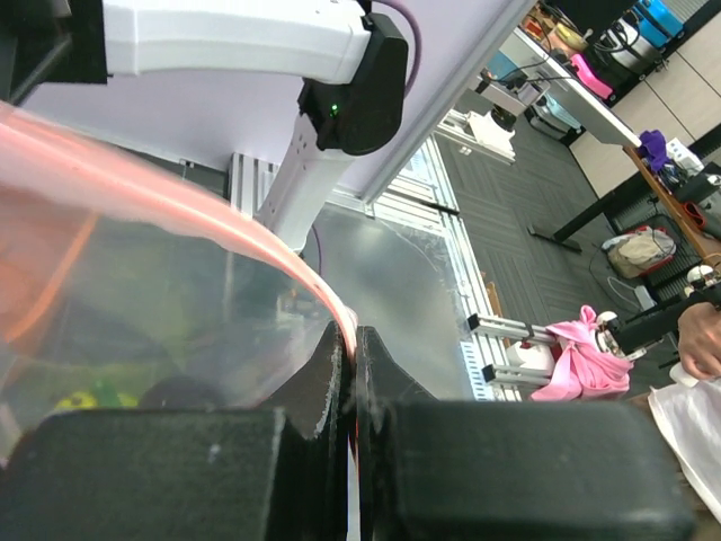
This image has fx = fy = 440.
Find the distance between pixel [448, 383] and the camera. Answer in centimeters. 79.8 centimeters.
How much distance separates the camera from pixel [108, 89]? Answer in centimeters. 70.8 centimeters.
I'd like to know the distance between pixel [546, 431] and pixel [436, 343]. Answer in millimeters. 827 millimeters.
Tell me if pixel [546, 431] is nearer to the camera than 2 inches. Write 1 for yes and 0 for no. 1
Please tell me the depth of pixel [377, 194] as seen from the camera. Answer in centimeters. 95.7 centimeters.
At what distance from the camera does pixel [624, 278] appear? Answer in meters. 3.625 meters.
